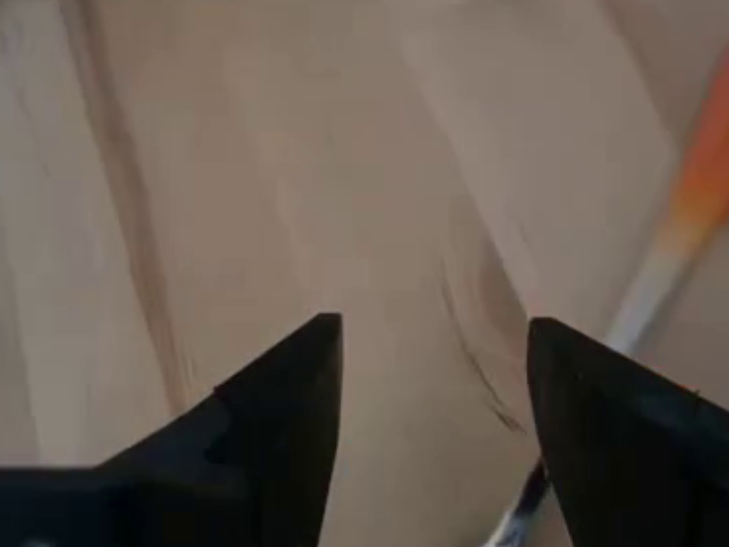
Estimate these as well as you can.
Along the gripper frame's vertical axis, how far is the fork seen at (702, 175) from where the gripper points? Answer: 2.7 cm up.
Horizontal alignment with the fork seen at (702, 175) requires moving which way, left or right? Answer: Right.
